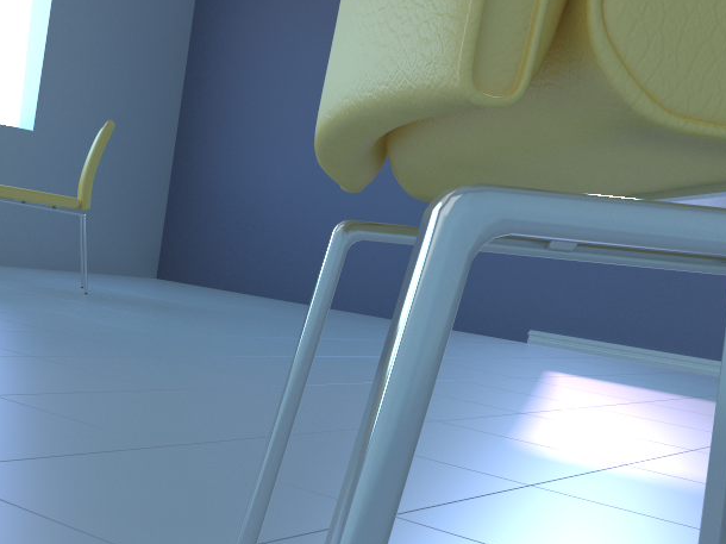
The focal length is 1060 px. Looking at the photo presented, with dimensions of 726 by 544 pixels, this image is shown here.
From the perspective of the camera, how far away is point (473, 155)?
0.32 meters

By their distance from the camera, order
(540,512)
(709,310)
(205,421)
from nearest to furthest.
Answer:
(540,512) → (205,421) → (709,310)

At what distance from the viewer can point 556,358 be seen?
411 centimetres

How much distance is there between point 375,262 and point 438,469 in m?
3.85

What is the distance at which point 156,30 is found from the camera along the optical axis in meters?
6.11

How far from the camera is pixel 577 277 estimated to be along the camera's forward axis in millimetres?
4721

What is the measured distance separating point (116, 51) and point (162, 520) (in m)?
5.16

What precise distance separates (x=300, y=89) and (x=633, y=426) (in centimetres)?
381

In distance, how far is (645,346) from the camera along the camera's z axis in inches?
178

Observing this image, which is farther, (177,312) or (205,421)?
(177,312)

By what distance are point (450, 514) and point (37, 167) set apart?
187 inches

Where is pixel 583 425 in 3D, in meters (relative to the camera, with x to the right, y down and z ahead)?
(0.47, 0.33, 2.25)

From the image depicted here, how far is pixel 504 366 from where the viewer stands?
3.47 metres

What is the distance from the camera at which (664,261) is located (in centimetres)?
56

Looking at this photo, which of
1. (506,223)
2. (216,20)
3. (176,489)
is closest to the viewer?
(506,223)

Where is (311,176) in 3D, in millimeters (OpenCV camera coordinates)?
(-277, -513, 5689)

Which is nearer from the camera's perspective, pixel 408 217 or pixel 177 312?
pixel 177 312

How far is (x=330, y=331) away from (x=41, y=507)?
2.90 metres

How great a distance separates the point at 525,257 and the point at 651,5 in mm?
4727

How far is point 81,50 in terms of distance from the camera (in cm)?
572

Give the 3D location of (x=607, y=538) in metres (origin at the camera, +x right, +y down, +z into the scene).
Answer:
(0.29, 0.32, 1.26)

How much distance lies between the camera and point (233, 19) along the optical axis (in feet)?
20.1

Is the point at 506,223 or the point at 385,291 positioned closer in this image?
the point at 506,223
